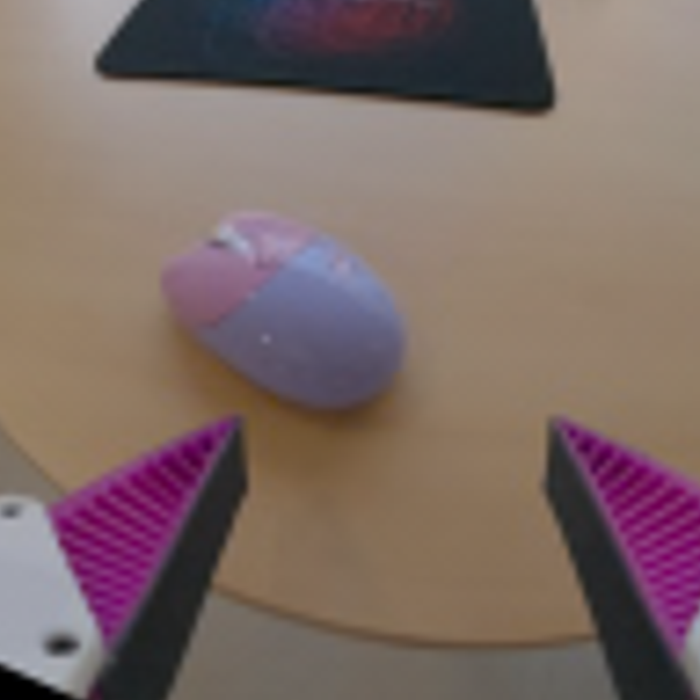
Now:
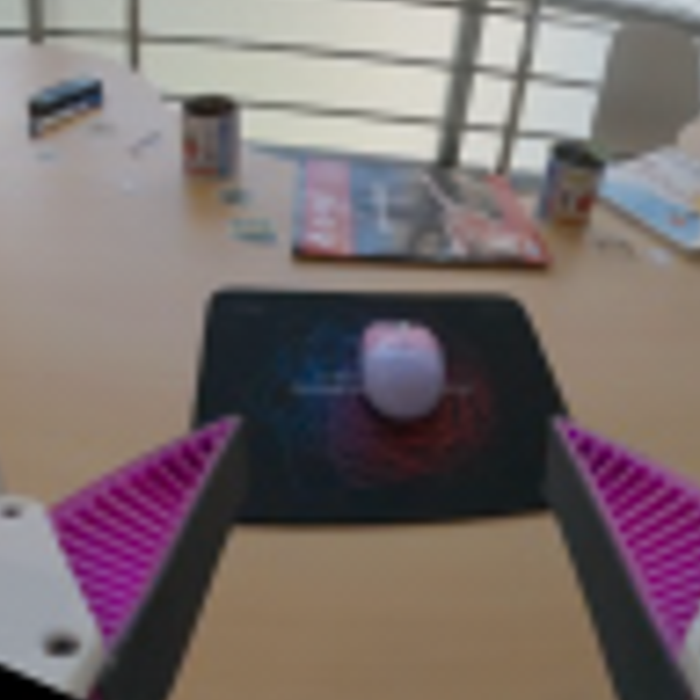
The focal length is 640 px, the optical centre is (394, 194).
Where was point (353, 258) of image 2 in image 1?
out of view
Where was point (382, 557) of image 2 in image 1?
[271, 109]
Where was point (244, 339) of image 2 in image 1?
out of view
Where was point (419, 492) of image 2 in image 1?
[338, 63]
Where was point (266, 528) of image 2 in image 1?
[162, 77]
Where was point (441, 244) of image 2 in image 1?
out of view
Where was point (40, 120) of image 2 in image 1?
out of view
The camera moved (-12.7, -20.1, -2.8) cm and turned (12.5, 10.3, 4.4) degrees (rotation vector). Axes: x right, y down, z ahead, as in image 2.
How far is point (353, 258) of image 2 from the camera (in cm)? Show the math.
Match in image 1: out of view, so can't triangulate
Depth by eye ~ 65.4 cm
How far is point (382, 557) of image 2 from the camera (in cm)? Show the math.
Match in image 1: (271, 109)
Lens distortion: too large to triangulate
Depth by eye ~ 36.9 cm
